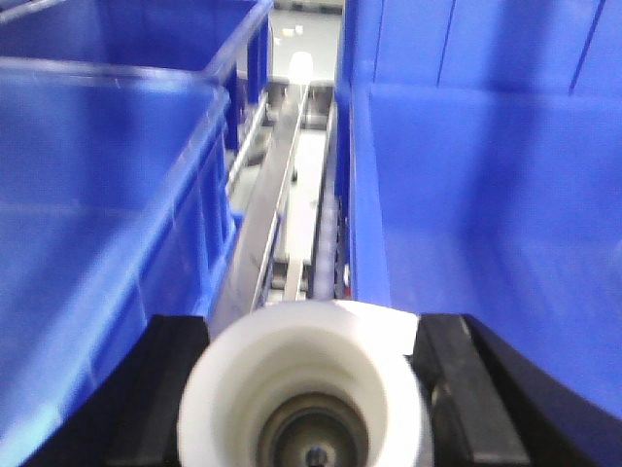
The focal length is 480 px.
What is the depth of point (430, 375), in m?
0.094
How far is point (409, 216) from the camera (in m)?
0.526
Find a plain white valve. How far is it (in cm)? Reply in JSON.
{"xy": [306, 384], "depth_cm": 10.3}
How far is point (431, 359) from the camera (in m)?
0.095
